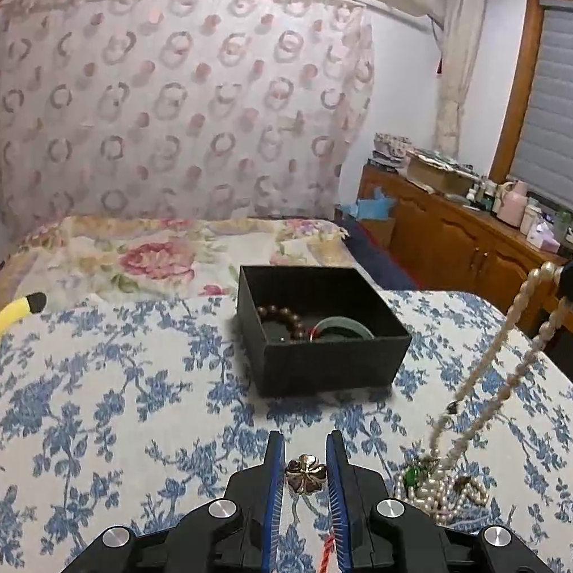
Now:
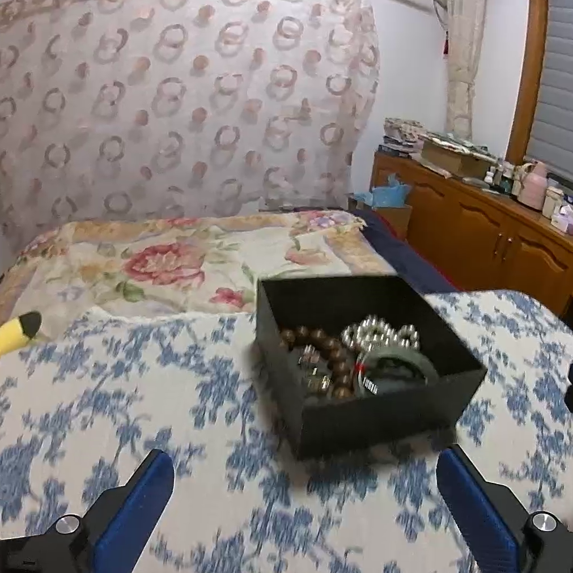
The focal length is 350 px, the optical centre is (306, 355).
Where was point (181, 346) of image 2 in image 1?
[177, 315]
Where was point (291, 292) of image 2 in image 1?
[265, 277]
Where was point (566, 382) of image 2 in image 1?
[502, 365]
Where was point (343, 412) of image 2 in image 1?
[296, 359]
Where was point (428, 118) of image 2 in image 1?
[417, 135]
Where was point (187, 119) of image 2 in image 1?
[185, 124]
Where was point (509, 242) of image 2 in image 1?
[485, 256]
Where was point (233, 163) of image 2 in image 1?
[226, 169]
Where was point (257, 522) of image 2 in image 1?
[227, 435]
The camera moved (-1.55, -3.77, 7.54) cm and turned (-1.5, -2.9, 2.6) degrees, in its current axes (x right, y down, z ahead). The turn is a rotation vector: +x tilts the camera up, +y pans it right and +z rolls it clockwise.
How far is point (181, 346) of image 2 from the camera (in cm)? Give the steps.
Same point in image 1: (177, 315)
Lens distortion: too large to triangulate
Depth: about 27.9 cm
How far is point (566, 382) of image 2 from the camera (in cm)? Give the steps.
Same point in image 1: (502, 365)
Lens distortion: too large to triangulate
Depth: about 29.8 cm
